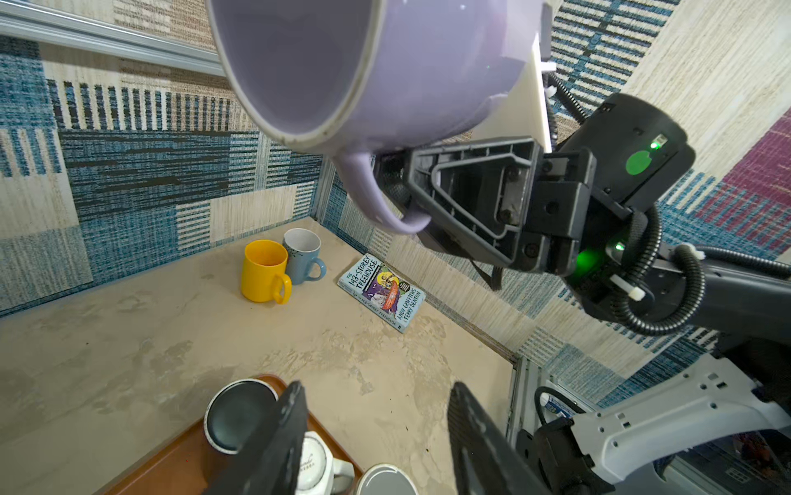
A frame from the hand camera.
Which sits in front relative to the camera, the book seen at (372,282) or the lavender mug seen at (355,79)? lavender mug
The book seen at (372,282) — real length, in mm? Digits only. 195
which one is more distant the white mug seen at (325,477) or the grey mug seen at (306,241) grey mug
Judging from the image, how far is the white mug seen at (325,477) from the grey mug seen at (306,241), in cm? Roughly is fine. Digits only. 44
